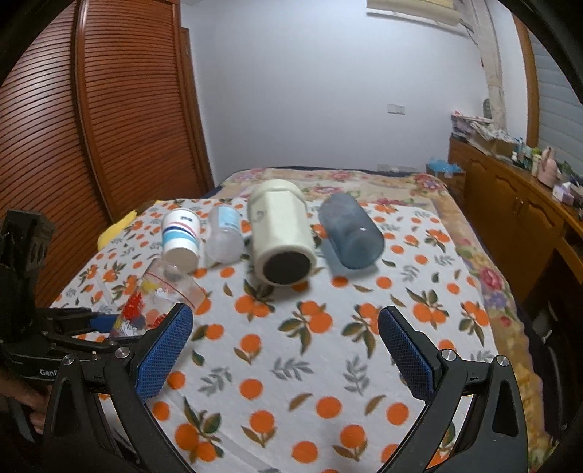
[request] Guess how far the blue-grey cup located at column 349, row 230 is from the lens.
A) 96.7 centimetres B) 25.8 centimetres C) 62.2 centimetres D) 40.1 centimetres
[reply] B) 25.8 centimetres
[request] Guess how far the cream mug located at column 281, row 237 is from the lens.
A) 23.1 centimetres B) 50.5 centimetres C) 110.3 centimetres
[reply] A) 23.1 centimetres
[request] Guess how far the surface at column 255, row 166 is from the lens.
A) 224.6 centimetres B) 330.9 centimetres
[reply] A) 224.6 centimetres
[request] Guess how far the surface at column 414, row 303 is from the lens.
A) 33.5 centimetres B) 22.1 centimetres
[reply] B) 22.1 centimetres
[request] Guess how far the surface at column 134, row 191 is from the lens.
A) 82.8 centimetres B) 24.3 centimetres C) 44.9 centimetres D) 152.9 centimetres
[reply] A) 82.8 centimetres
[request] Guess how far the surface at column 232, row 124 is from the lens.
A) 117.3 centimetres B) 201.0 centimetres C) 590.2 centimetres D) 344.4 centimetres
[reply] B) 201.0 centimetres
